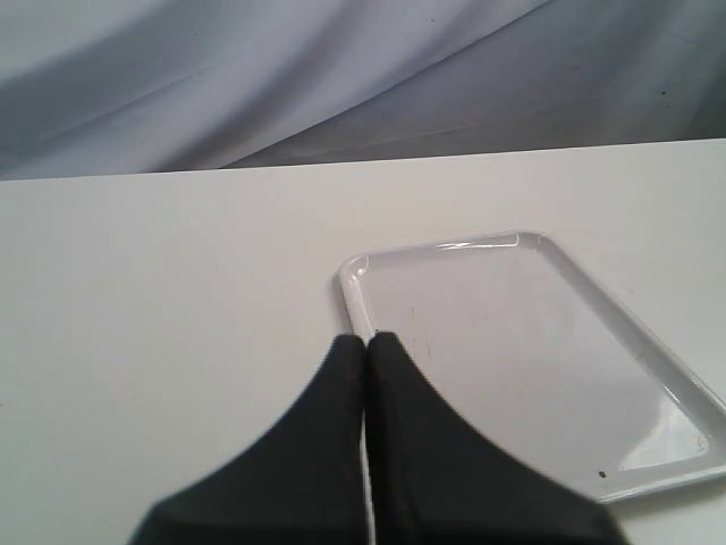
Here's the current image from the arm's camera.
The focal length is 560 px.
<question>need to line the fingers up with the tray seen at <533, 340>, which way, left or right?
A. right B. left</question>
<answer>A</answer>
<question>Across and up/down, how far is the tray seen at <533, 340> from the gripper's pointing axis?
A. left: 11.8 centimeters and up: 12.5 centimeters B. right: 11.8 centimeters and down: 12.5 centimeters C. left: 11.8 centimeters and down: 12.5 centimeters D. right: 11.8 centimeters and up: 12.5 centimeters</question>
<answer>B</answer>
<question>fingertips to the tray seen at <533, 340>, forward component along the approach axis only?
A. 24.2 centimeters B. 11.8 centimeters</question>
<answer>A</answer>
